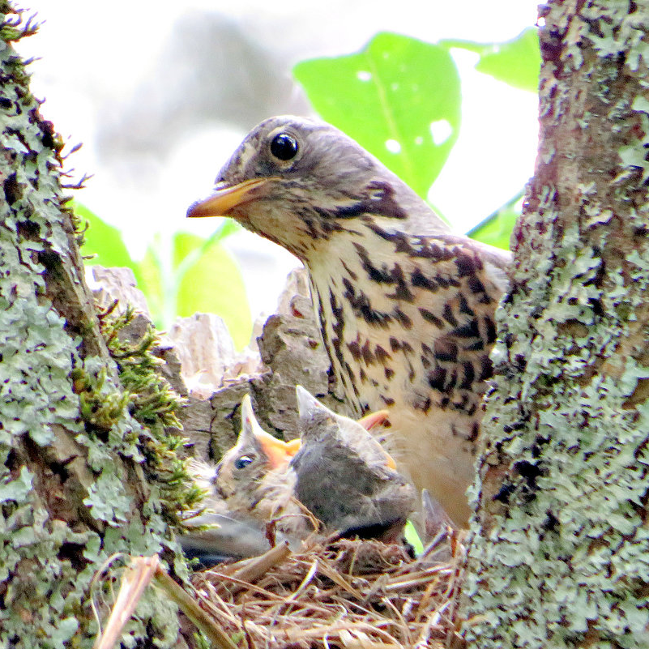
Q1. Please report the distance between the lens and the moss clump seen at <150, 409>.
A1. 13.5 in

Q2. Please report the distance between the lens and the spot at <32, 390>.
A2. 12.3 in

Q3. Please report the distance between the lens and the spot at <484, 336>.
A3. 17.5 in

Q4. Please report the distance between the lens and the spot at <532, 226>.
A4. 13.1 in

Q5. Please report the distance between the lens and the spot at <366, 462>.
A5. 18.3 in

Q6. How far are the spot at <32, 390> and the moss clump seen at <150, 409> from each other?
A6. 1.5 in

